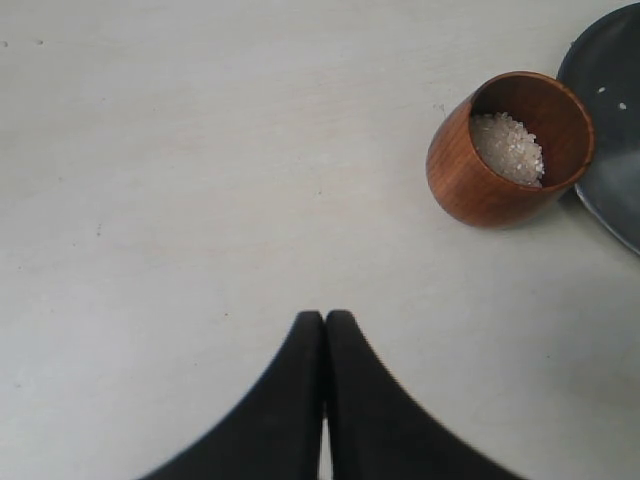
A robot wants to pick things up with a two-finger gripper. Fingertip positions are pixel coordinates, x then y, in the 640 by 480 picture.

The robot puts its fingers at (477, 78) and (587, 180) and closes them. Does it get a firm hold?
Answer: Yes

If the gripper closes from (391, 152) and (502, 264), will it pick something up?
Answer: No

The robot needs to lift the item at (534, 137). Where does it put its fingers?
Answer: [[424, 131], [527, 232]]

